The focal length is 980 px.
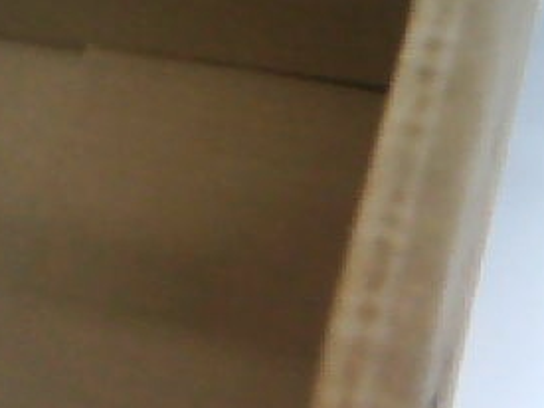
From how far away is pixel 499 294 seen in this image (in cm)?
54.8

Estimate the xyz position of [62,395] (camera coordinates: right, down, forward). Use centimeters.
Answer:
(-7.2, 6.6, 33.3)

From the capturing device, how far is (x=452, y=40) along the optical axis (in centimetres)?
8.8

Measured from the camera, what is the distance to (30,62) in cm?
37.9

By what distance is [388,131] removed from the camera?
0.09 meters

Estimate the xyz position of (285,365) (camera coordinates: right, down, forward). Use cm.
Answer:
(0.5, 5.6, 33.2)

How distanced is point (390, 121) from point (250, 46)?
0.844 feet

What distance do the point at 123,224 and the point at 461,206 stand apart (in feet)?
0.91

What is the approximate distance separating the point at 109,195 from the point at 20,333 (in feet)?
0.19

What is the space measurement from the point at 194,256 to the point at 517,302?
0.853ft

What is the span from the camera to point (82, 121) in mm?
369

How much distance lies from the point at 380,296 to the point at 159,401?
258 mm

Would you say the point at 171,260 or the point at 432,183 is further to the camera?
the point at 171,260

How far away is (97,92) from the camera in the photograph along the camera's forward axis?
0.37m

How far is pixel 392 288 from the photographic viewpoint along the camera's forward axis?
0.08m

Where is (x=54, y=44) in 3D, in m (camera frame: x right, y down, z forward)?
(-0.083, -0.061, 0.374)

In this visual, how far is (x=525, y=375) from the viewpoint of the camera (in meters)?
0.52

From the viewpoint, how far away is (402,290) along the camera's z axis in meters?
0.08

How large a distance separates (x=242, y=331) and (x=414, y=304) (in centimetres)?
25.7

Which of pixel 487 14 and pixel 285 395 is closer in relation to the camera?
pixel 487 14

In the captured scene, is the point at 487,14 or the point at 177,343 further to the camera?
the point at 177,343
